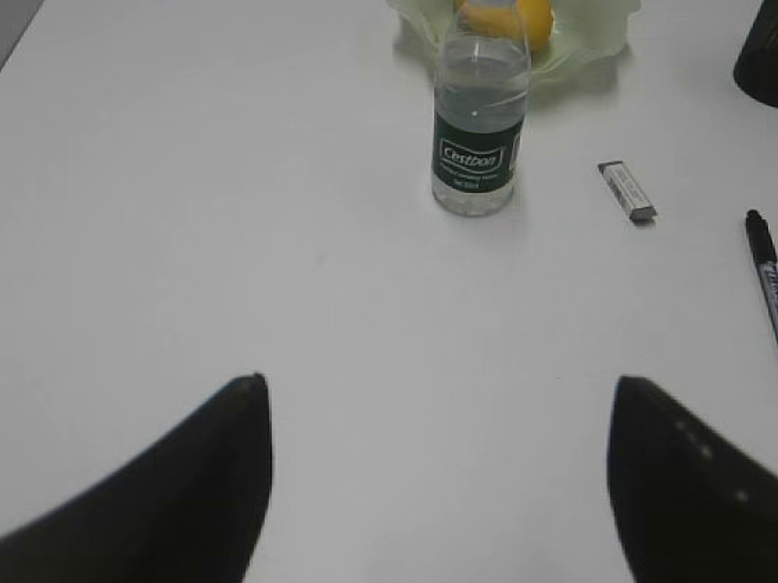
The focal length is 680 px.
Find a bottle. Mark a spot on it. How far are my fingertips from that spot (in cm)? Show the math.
Where the fingertips would meet: pixel (438, 444), depth: about 12.0 cm
Bottle: pixel (483, 78), depth: about 40.0 cm
Forward = object depth - fingertip depth = 40.0 - 12.0 = 28.0 cm
Right of the fingertips: about 3.3 cm
Down from the fingertips: about -13.2 cm
Straight-line distance = sqrt(forward^2 + right^2 + down^2) = sqrt(28.0^2 + 3.3^2 + (-13.2)^2) = 31.1 cm
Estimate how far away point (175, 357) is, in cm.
39.7
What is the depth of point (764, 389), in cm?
39.6
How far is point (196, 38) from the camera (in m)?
0.609
